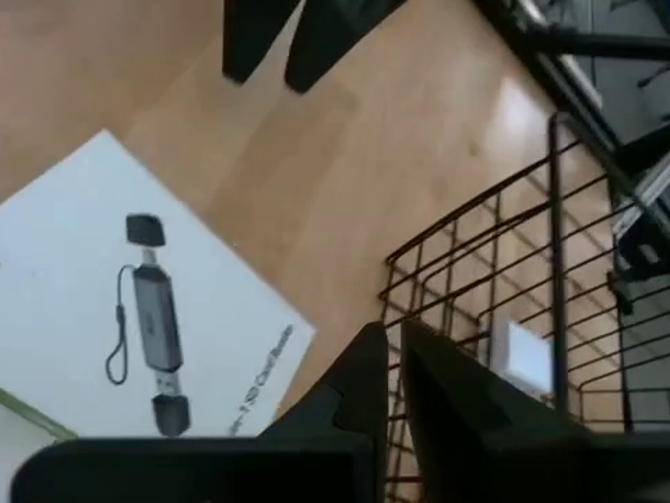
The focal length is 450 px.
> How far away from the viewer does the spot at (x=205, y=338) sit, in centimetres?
Maybe 16.3 centimetres.
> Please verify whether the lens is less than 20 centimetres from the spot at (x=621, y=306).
no
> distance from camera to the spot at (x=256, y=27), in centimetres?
About 20.5 centimetres.
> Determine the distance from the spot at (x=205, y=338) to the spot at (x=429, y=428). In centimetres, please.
They're about 10.4 centimetres apart.
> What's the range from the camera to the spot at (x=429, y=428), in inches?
Around 3.2 inches.
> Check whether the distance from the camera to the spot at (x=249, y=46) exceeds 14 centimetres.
yes
